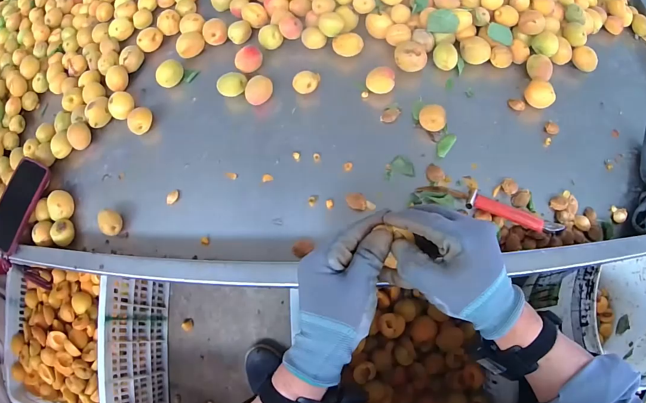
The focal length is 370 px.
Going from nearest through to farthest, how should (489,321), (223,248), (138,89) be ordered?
1. (489,321)
2. (223,248)
3. (138,89)

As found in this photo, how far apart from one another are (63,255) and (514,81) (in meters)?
0.73

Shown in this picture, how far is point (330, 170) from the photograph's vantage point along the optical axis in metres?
0.47

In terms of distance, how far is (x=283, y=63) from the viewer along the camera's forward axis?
553mm

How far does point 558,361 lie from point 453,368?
37.5 centimetres

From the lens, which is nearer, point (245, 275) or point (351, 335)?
point (351, 335)

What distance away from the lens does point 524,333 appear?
0.877ft

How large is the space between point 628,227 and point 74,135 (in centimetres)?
88.2

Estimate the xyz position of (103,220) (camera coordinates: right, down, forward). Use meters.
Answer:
(-0.313, 0.031, 0.452)

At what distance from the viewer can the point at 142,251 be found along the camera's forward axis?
465mm

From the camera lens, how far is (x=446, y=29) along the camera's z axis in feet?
1.56

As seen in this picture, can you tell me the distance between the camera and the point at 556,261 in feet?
1.15

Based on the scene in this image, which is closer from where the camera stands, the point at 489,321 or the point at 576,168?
the point at 489,321

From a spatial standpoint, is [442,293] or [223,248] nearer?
[442,293]

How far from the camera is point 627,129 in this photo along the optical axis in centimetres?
44.7

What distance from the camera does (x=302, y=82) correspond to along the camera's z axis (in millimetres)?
493

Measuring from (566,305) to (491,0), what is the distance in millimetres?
524

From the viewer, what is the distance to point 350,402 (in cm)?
31.7

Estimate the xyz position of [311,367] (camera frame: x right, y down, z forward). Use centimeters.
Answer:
(-1.1, 13.8, 28.2)

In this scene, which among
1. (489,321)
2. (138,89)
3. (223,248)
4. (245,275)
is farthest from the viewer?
(138,89)

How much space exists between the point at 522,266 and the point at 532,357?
117 millimetres

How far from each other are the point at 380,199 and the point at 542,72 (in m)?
0.32

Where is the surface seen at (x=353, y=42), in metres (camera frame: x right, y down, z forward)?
(0.043, -0.234, 0.504)
